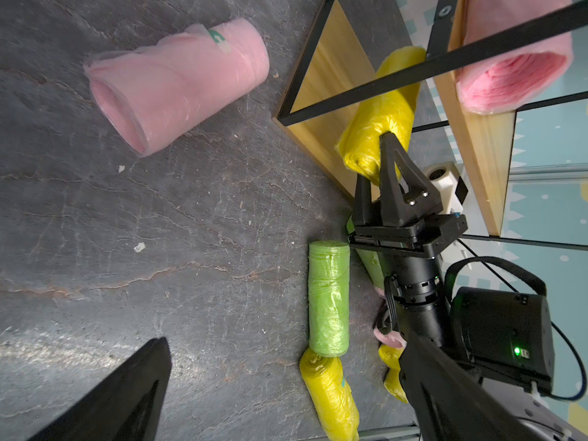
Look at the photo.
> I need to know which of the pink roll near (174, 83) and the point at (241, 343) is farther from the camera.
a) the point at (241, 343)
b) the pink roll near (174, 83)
a
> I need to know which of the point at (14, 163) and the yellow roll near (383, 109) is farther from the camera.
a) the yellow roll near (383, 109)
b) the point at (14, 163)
a
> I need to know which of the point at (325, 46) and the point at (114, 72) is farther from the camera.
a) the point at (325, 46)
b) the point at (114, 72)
a
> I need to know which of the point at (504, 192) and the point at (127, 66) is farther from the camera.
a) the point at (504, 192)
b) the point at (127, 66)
a
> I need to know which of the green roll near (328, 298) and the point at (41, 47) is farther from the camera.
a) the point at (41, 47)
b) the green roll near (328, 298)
b
